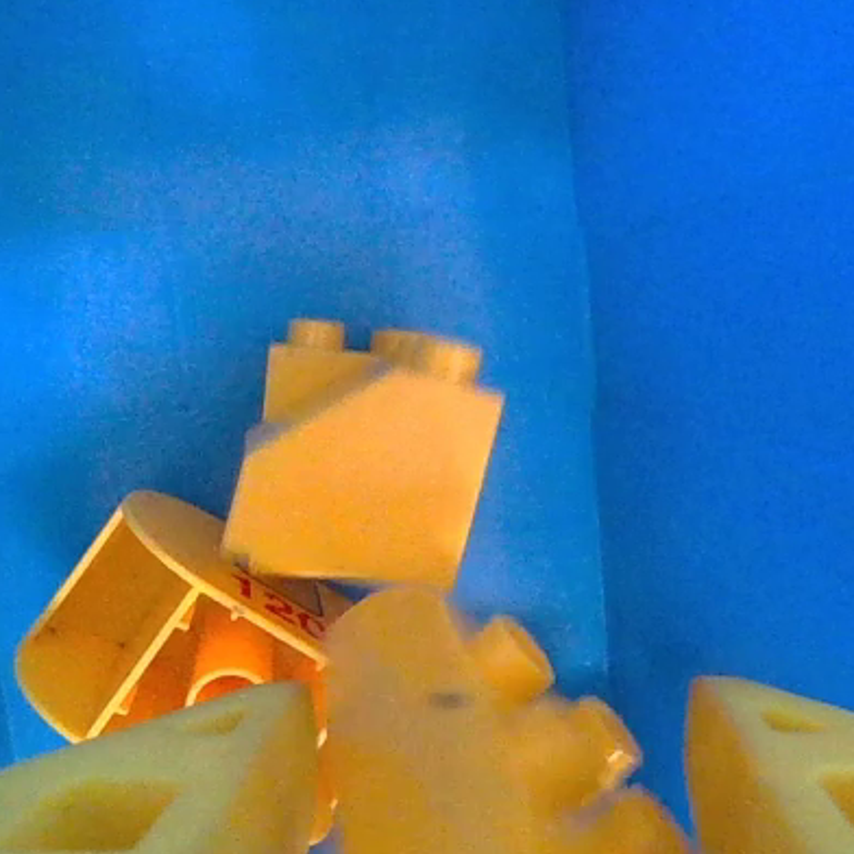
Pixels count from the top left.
Operator: Looking at the gripper, is the sloped yellow brick at pixel column 362, row 471 off to its left or its right? Tell me briefly.
Robot: Should be left.
Operator: Horizontal and vertical move so the jaws point at the blurred yellow brick at pixel column 476, row 754? Use a full sentence.
Robot: Move 0.2 centimeters to the left and 0.1 centimeters down to align with the blurred yellow brick at pixel column 476, row 754.
Operator: how far ahead of the gripper tips is the sloped yellow brick at pixel column 362, row 471 along its axis
Tell me briefly.
Robot: Approximately 3.5 centimeters.
Operator: What vertical jog, in the gripper frame, puts the fingertips in line with the sloped yellow brick at pixel column 362, row 471? Tell me briefly.
Robot: You need 1.2 centimeters up.
